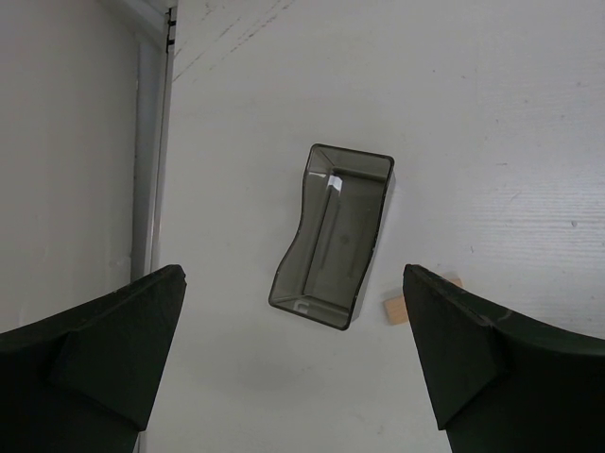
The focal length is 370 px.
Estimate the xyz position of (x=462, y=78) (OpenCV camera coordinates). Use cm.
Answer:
(16.1, -15.7, 37.6)

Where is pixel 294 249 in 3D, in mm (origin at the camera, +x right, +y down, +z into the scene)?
(-11, 18, 368)

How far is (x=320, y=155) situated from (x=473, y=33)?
0.205m

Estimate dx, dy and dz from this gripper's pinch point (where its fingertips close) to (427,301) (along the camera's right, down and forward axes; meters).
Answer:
(0.046, 0.006, -0.030)

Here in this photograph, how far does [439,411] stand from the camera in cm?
11.1

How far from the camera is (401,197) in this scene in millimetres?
382

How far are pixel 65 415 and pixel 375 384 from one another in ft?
1.100

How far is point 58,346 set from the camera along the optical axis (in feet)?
0.249

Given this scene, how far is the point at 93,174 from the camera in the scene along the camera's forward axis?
49.3 cm

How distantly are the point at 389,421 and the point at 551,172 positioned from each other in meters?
0.283

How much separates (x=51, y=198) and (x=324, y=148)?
333 millimetres

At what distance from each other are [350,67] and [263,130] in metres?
0.124

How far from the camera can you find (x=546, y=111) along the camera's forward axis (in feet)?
1.139

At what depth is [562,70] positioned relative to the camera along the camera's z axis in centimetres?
34.7

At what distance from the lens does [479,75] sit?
14.59 inches

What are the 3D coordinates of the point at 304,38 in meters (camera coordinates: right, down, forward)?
(0.000, -0.233, 0.441)

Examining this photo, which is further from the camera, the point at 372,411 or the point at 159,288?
the point at 372,411

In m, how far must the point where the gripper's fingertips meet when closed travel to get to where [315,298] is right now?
0.255

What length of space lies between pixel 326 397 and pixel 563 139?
342 millimetres

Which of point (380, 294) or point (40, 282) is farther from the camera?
point (40, 282)

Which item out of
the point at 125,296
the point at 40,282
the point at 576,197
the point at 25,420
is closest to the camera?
the point at 25,420

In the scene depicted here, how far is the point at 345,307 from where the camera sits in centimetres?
38.6

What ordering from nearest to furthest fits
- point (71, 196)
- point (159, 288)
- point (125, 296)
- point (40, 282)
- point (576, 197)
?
1. point (125, 296)
2. point (159, 288)
3. point (576, 197)
4. point (40, 282)
5. point (71, 196)

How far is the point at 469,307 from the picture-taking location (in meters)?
0.095

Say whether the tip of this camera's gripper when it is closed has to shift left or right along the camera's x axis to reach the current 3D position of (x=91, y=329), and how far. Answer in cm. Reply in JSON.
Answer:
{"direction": "left", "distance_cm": 4.5}

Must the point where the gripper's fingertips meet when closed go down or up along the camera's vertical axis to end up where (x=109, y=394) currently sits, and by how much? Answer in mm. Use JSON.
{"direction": "down", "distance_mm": 26}

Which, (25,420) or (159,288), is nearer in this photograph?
(25,420)
